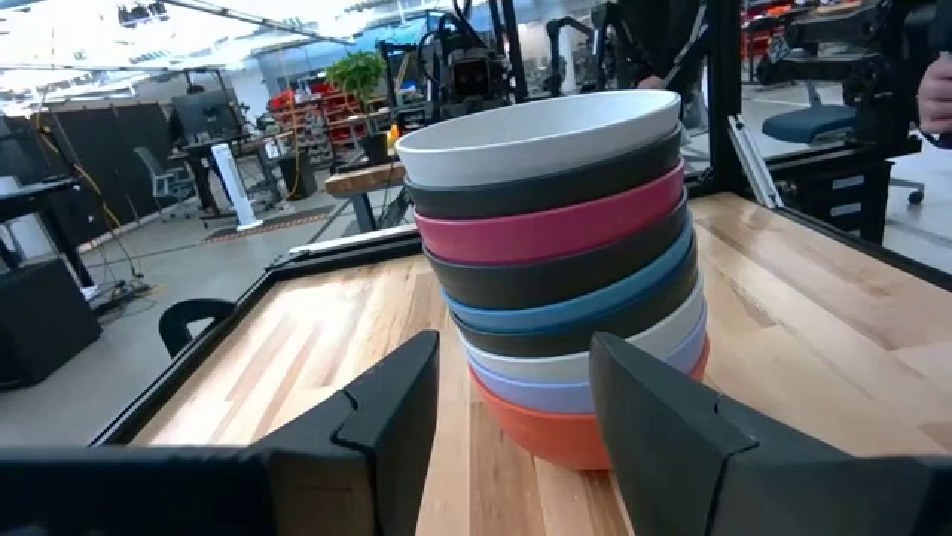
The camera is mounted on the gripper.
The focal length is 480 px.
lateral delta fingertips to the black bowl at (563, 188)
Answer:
2.4 cm to the right.
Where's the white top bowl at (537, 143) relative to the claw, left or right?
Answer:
Right.
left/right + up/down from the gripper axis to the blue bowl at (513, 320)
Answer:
0.6 cm to the right and 4.8 cm down.
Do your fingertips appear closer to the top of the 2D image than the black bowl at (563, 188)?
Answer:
No.
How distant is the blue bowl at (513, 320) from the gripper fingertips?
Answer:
12.8 cm.
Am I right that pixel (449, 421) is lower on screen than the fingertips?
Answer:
Yes.
